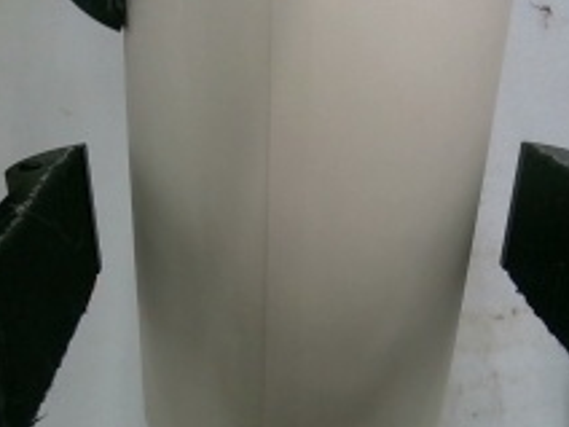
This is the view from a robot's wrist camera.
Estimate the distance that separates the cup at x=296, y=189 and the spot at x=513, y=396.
approx. 17.4 cm
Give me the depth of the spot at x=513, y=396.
approx. 21.1 cm
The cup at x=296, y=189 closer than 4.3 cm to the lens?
no
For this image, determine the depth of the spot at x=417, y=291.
approx. 8.2 cm
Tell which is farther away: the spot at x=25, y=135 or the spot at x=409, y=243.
the spot at x=25, y=135
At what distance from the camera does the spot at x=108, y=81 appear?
approx. 21.8 cm
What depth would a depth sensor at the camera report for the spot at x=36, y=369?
approx. 8.0 cm
